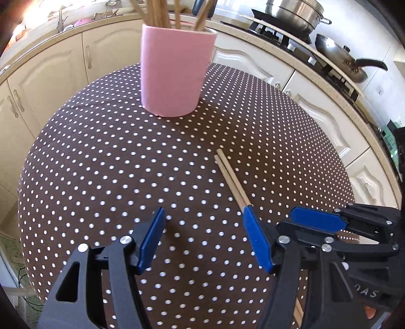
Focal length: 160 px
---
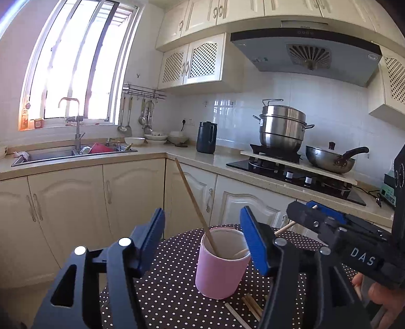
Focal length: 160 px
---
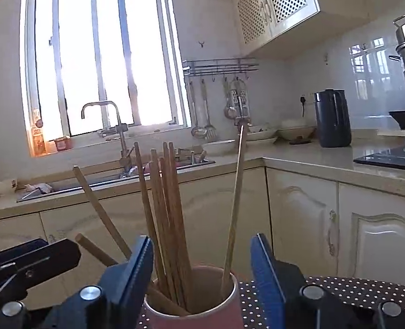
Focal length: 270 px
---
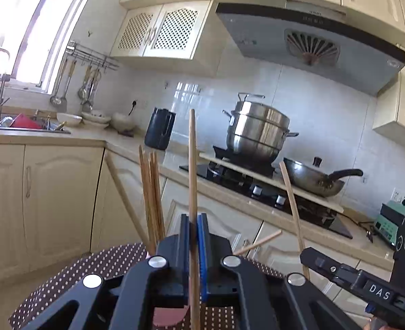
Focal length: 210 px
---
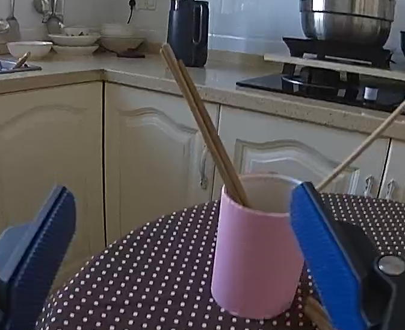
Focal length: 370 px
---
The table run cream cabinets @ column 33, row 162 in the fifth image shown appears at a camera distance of 934 mm.
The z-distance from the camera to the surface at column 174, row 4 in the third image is 1447 mm.
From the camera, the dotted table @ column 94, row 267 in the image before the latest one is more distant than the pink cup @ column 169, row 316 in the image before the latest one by 60 mm.
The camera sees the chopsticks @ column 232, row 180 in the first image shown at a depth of 158 mm.
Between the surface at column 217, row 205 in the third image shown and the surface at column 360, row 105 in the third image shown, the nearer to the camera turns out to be the surface at column 217, row 205 in the third image shown.
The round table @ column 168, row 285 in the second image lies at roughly 224 mm from the camera.
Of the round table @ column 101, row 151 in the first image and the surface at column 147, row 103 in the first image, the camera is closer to the round table @ column 101, row 151 in the first image.
